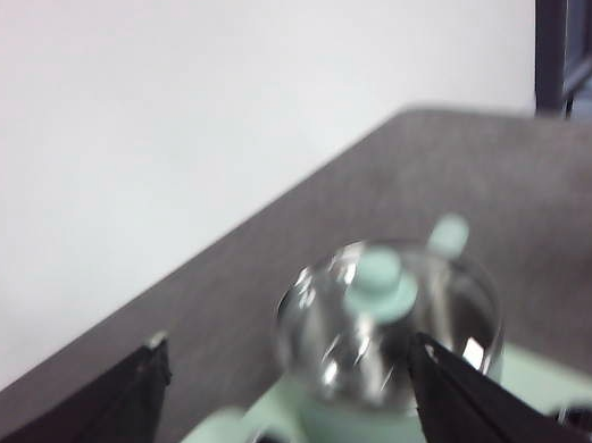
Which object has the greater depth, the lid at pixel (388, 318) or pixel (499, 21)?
pixel (499, 21)
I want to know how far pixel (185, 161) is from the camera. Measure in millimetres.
710 millimetres
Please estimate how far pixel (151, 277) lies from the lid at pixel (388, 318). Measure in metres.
0.445 metres
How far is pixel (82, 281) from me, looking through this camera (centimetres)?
64.0 centimetres
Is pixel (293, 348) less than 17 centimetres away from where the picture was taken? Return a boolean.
false
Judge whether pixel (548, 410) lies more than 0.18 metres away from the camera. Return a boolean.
true
